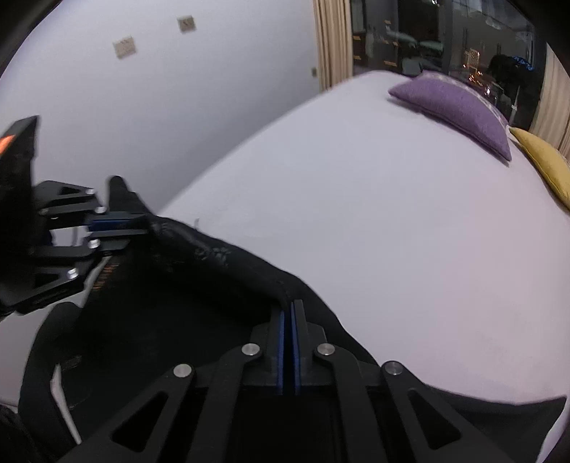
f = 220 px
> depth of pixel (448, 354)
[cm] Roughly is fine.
16
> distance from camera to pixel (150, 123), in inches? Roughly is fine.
36
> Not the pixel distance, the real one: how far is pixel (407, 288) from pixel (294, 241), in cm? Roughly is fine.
14
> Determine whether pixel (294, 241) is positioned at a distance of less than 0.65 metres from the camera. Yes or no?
Yes
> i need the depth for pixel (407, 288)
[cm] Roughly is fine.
21
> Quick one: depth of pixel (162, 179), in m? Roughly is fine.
1.13
